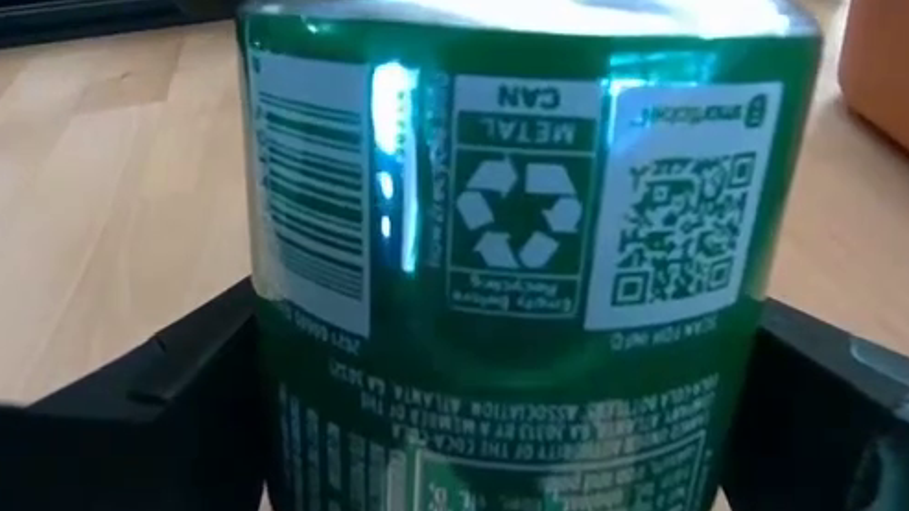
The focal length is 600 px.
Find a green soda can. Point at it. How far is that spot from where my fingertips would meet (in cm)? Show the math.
Where the fingertips would meet: pixel (489, 302), depth ≈ 10.9 cm
Green soda can: pixel (530, 76), depth ≈ 5.1 cm
Forward = object depth − fingertip depth = 5.1 − 10.9 = -5.8 cm
Right of the fingertips ≈ -0.2 cm
Down from the fingertips ≈ -2.9 cm
Total distance = √(forward² + right² + down²) = √((-5.8)² + (-0.2)² + (-2.9)²) = 6.5 cm
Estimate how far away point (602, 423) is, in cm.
6.2
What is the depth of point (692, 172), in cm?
5.6
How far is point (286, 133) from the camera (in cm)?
6.1
